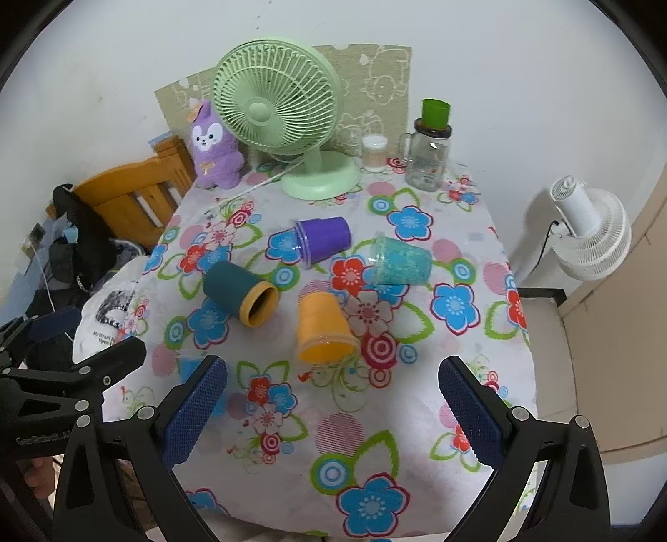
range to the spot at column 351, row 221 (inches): 17.9
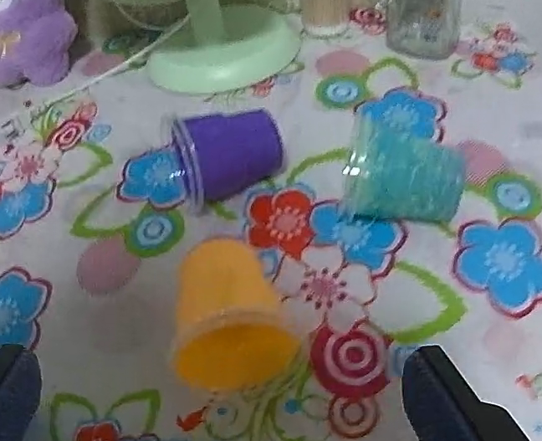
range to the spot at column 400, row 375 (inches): 11.7
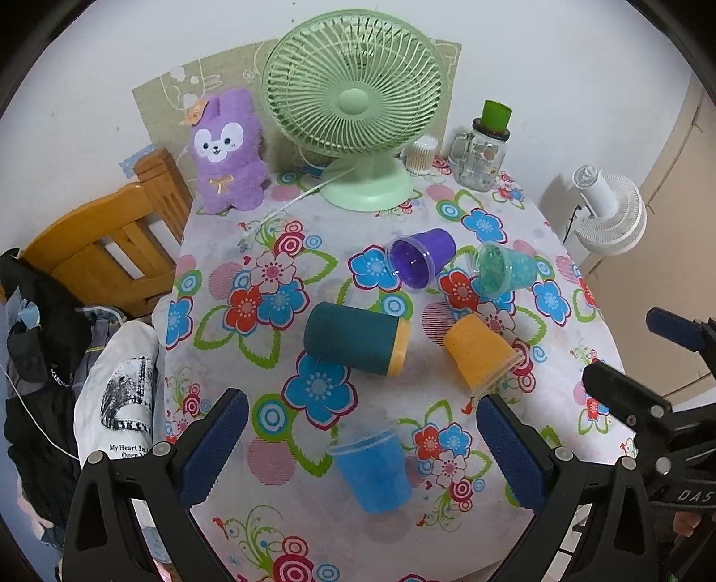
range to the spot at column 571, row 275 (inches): 15.7
